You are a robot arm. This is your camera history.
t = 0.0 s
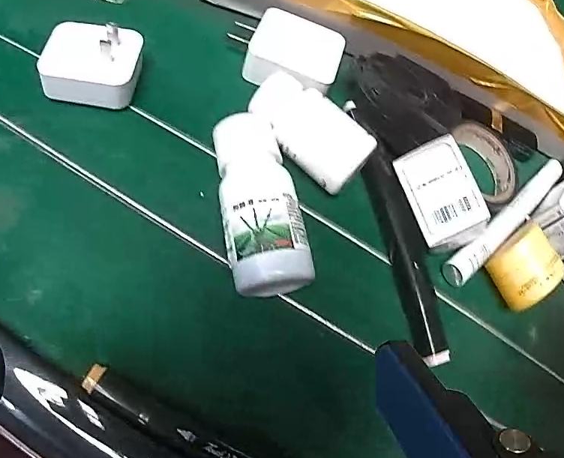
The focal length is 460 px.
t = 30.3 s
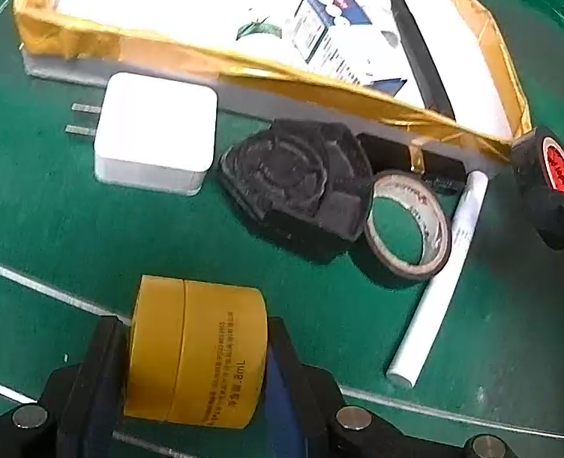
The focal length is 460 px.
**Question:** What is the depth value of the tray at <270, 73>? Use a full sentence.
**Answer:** Judging by eye, the tray at <270, 73> is 19.3 cm from the camera.

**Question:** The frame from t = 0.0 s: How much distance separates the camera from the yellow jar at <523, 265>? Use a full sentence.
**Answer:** The distance from the camera to the yellow jar at <523, 265> is 22.2 cm.

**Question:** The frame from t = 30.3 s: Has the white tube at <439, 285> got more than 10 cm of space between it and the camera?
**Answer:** Yes.

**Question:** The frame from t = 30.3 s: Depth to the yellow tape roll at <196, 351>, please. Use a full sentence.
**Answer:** Relative to the camera, the yellow tape roll at <196, 351> sits at a depth of 10.7 cm.

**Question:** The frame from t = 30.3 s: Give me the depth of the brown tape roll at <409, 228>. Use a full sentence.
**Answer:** The distance from the camera to the brown tape roll at <409, 228> is 24.4 cm.

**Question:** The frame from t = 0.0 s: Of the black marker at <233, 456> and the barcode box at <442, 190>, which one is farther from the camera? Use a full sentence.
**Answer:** Ranking the barcode box at <442, 190> and the black marker at <233, 456> by depth, the farther comes out as the barcode box.

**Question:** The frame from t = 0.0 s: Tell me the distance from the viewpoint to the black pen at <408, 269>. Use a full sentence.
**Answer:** Seen from the camera, the black pen at <408, 269> lies at a depth of 22.6 cm.

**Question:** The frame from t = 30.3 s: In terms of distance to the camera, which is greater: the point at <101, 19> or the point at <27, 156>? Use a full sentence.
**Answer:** Looking at the point at <101, 19> and the point at <27, 156>, the one further back is the point at <101, 19>.

